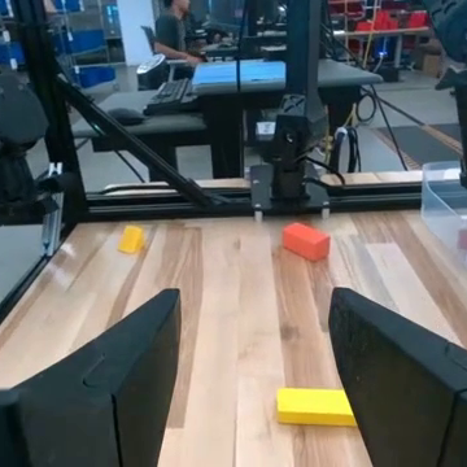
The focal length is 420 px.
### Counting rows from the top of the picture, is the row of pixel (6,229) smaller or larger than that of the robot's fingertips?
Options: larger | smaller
smaller

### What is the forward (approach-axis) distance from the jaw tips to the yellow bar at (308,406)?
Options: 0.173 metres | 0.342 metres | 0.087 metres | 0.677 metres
0.173 metres

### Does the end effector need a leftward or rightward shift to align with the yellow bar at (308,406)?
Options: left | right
right

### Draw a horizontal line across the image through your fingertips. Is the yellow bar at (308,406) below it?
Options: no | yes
yes

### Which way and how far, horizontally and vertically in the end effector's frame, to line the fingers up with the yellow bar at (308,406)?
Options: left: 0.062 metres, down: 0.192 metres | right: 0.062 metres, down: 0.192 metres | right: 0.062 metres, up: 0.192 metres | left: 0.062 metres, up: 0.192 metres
right: 0.062 metres, down: 0.192 metres

